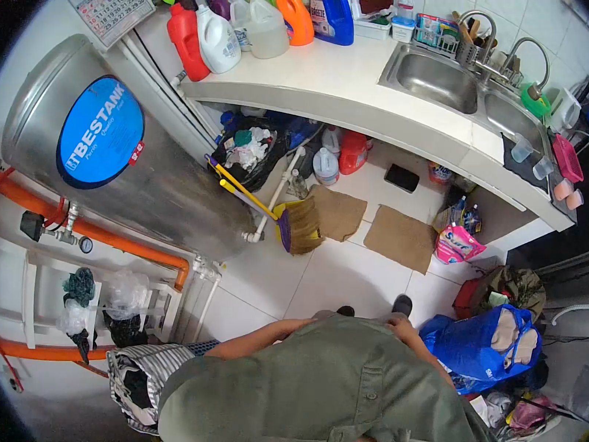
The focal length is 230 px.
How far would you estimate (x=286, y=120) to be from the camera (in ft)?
3.580

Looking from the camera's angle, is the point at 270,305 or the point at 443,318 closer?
the point at 443,318

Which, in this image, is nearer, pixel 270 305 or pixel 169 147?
pixel 169 147

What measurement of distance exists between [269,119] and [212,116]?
0.323m

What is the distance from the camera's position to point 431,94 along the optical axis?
0.720 meters

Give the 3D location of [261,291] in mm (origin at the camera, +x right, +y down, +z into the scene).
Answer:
(-199, 416, 1291)

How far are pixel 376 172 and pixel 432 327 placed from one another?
1000 mm

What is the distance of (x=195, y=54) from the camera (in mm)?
617

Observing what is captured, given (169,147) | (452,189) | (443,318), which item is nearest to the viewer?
(169,147)

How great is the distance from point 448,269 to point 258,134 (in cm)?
131.4

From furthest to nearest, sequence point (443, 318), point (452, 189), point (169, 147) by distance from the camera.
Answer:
point (452, 189) → point (443, 318) → point (169, 147)

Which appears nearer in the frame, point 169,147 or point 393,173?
point 169,147

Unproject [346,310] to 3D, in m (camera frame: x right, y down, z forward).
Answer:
(0.277, 0.484, 1.134)

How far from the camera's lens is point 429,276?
111.7 cm

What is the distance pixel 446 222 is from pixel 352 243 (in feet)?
1.889

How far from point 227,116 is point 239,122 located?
0.092m

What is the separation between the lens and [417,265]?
1.143 m

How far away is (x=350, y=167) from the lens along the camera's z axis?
4.393ft

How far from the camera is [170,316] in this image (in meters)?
1.079

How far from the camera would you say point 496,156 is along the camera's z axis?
0.588 metres

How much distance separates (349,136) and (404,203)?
0.526m

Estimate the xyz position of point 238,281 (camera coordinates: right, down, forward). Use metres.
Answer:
(-0.348, 0.369, 1.330)

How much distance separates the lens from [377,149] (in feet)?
4.438
